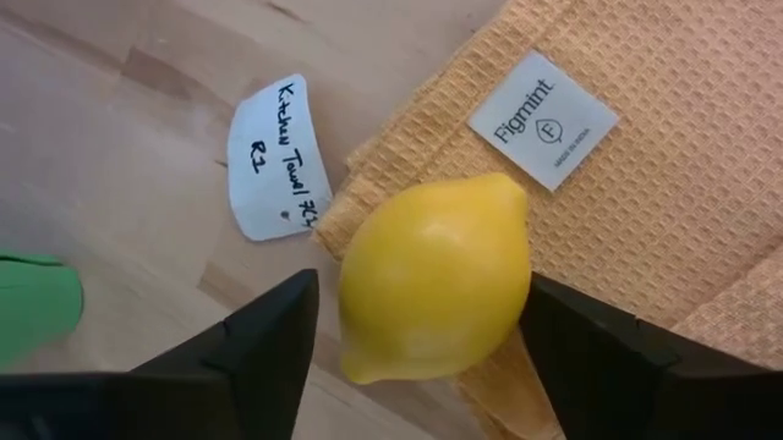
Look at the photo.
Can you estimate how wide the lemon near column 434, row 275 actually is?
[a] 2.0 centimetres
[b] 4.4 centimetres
[b]
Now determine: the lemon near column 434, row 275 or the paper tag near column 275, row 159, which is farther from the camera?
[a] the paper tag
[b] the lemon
[a]
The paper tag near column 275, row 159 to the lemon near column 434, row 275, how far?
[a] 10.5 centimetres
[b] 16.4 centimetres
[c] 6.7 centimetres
[c]
